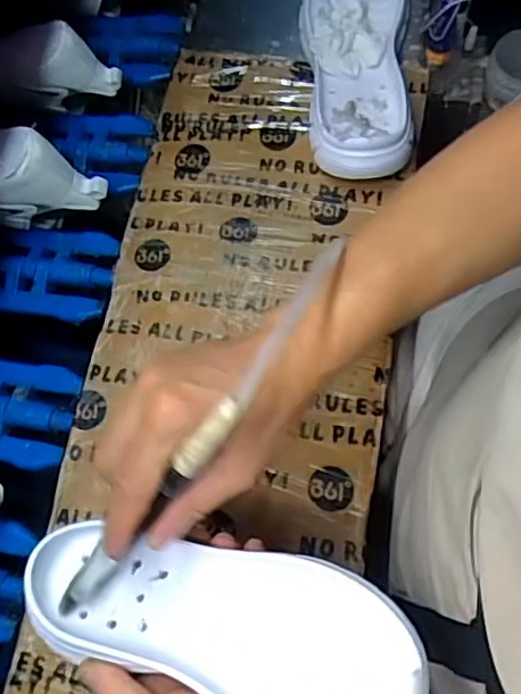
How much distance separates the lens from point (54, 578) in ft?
1.283

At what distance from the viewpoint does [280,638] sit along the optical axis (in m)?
0.353

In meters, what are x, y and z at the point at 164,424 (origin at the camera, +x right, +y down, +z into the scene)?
(-0.047, 0.037, 0.315)

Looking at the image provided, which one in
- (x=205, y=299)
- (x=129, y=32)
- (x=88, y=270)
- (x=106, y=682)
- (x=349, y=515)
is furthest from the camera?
(x=129, y=32)

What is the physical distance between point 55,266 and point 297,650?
43.2 centimetres

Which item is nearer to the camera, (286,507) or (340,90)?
(286,507)

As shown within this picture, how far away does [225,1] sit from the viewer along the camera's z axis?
66.1 centimetres

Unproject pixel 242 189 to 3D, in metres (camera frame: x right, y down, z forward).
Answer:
(-0.016, -0.146, 0.587)

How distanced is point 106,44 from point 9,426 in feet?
1.441

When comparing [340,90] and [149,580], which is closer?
[149,580]

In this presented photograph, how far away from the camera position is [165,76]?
27.31 inches

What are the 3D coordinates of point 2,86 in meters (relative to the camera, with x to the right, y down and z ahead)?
(-0.267, -0.270, 0.642)

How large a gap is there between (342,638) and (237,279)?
1.011ft

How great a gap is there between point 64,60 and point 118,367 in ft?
1.026

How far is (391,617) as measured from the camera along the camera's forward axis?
0.328 m

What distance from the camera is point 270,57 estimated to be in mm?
631

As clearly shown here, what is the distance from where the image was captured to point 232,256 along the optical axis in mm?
567

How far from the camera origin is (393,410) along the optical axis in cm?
63.4

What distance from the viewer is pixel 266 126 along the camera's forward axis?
608mm

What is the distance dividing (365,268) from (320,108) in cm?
28.4

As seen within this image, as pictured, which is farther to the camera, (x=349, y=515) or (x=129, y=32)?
(x=129, y=32)

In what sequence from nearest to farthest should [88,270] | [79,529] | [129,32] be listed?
[79,529], [88,270], [129,32]

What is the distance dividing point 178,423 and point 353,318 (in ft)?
0.369
